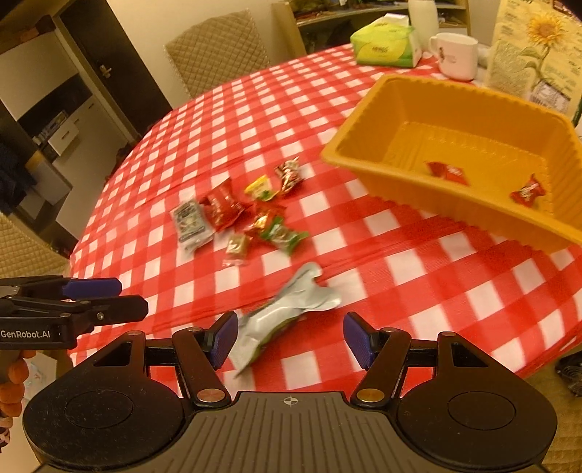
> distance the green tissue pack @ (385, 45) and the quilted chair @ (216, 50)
roughly 37.3 inches
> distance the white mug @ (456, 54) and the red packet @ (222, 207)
roughly 19.3 inches
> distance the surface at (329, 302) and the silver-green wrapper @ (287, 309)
roughly 1.4 inches
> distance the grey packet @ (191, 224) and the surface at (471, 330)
roughly 12.5 inches
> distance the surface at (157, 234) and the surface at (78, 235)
roughly 83.7 inches
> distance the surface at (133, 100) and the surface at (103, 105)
roughly 15.0 inches
